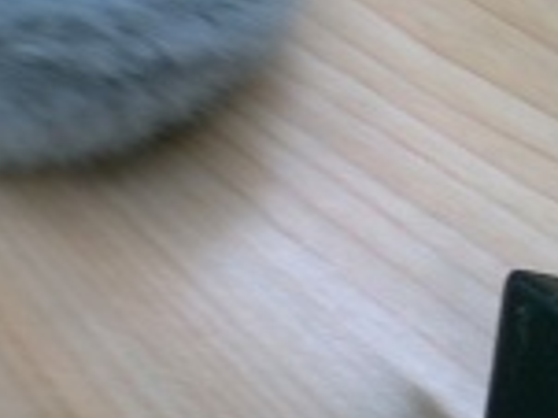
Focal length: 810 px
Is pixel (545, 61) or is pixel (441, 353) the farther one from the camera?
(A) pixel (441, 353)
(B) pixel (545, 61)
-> B
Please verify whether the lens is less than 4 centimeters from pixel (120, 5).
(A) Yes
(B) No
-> B
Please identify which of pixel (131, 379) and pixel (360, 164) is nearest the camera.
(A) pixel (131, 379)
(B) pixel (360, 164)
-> A
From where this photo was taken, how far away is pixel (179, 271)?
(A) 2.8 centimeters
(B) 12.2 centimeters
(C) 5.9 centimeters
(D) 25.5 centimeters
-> B
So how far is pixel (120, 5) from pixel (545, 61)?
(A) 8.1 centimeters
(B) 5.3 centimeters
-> A
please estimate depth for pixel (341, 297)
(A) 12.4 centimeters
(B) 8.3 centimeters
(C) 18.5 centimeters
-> A
